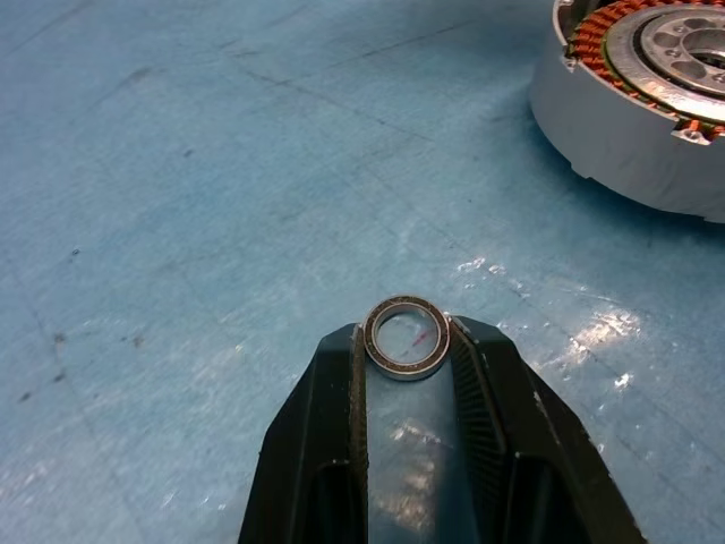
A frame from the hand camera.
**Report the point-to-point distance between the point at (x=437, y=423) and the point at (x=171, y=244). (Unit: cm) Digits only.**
8.7

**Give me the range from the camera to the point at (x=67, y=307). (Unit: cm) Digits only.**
11.6

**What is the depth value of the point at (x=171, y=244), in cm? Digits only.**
12.7

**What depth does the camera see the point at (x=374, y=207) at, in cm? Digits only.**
13.2

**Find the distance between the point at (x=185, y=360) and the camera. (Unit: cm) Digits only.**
10.7

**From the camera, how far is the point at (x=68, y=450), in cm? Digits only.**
9.7

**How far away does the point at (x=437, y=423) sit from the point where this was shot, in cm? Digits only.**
9.8

